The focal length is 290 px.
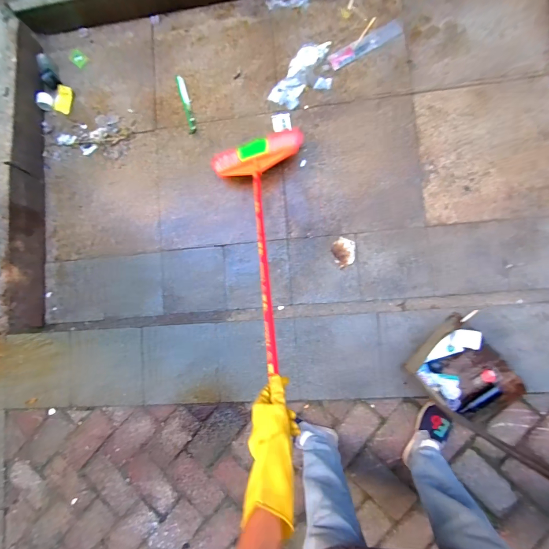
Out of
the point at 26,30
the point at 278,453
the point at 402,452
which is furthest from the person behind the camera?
the point at 26,30

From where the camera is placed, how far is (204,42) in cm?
122.5

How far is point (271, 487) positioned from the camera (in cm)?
40.9

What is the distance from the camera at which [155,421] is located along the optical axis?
3.650ft

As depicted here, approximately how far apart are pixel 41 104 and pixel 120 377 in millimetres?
1213

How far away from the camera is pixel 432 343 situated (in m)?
0.885

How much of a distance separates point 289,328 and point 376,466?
22.16 inches

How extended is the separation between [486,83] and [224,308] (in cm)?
127.1

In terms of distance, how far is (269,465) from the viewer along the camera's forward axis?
44.0 centimetres

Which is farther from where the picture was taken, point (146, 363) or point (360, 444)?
point (146, 363)

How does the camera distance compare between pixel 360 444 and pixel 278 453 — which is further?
pixel 360 444

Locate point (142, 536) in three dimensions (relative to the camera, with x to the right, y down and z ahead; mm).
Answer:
(-492, 976, 1095)

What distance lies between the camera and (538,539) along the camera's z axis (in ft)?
3.150

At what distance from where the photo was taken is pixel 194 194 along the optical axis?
1.166 meters

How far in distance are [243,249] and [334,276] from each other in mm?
358

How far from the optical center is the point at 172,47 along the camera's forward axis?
4.042ft

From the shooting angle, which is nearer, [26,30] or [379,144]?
[379,144]

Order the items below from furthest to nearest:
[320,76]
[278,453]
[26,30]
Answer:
[26,30]
[320,76]
[278,453]

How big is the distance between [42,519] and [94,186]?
1348 millimetres

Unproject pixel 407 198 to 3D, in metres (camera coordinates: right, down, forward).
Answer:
(0.491, -0.279, 1.088)

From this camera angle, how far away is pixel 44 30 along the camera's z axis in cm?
129.0

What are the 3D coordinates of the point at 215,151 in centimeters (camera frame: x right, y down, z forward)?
(-23.3, -48.5, 115.8)

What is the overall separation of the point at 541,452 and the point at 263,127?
1486mm
